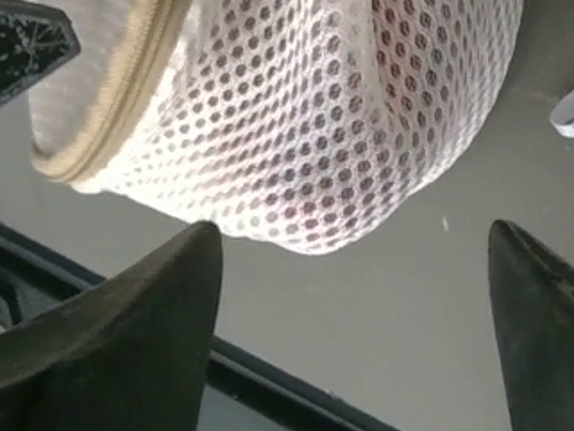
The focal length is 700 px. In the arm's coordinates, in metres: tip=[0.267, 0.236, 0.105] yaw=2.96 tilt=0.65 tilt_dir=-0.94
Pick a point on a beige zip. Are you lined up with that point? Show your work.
Beige zip: pixel (160, 11)
Spot straight below the gripper: (396, 192)
Gap right in the image ≈ -0.039 m
Gap up in the image ≈ 0.045 m
Image right, in the arm's axes = (cos(yaw), sin(yaw)) = (cos(2.96), sin(2.96)) = (-0.984, 0.181)
Image up, in the arm's axes = (-sin(yaw), cos(yaw)) = (-0.181, -0.984)
Move = gap right · image right + gap up · image up = -0.039 · (-0.984, 0.181) + 0.045 · (-0.181, -0.984) = (0.030, -0.051) m
Goal = tip + move = (0.267, 0.236) + (0.030, -0.051) = (0.297, 0.185) m
Length of the move = √(0.030² + (-0.051)²) = 0.059 m
Lined up (within 0.02 m)? 0.059 ≥ 0.02, so no
